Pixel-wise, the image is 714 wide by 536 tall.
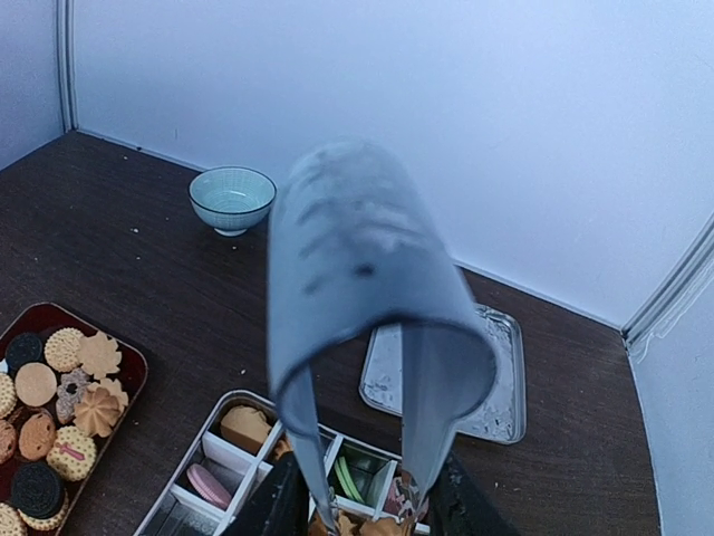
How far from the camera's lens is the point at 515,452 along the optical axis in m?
0.336

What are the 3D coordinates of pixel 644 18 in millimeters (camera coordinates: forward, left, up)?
(309, -350, 306)

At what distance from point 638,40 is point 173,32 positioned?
2.184 ft

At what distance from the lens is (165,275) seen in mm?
394

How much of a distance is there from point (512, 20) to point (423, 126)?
0.613 feet

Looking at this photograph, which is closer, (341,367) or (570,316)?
(341,367)

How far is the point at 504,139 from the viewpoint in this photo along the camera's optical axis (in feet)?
1.506

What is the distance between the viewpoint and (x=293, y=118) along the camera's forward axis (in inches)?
20.33

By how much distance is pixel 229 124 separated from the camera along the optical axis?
54.4 cm

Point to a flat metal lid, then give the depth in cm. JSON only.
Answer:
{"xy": [505, 385], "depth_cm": 39.7}

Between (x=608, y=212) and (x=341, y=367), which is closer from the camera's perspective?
(x=341, y=367)

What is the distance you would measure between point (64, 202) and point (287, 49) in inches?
15.43

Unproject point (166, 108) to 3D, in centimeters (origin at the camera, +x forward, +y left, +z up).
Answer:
(55.1, 33.5, 26.7)

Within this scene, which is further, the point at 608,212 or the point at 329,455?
the point at 608,212

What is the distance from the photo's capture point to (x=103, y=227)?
1.373ft

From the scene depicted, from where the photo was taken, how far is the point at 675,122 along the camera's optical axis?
1.203ft

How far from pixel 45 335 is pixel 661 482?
2.401 feet

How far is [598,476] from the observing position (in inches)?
12.82
